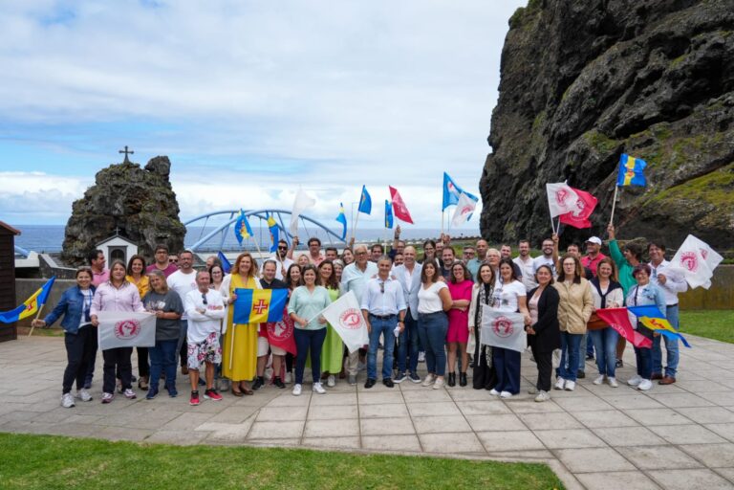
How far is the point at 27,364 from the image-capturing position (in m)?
10.1

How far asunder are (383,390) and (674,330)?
443cm

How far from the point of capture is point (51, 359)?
411 inches

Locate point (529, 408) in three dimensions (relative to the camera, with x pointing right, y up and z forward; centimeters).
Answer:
(216, -216, 704)

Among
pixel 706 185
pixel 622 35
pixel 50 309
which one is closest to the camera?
pixel 50 309

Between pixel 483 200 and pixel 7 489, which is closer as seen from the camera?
pixel 7 489

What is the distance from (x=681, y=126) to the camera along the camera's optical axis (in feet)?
72.9

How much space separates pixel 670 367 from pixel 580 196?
4.40m

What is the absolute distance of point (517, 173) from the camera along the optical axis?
50.3 metres

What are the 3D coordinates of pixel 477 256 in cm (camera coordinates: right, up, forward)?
(201, -22, 966)

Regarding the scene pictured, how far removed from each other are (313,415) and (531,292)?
365 centimetres

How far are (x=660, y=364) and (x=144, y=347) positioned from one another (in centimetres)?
817

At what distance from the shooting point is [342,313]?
7902 mm

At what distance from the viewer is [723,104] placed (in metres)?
21.3

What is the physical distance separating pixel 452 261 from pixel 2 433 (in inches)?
260

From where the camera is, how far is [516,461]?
5273 mm

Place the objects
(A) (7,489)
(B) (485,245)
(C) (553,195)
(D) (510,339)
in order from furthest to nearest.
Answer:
(C) (553,195)
(B) (485,245)
(D) (510,339)
(A) (7,489)

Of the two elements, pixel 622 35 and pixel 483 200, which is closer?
pixel 622 35

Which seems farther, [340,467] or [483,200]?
[483,200]

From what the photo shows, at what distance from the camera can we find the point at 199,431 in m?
6.31

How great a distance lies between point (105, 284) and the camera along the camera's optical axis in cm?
763

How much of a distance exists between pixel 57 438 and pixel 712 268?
9892 mm

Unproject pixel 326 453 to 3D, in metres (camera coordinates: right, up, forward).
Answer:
(-0.42, -2.16, 5.50)
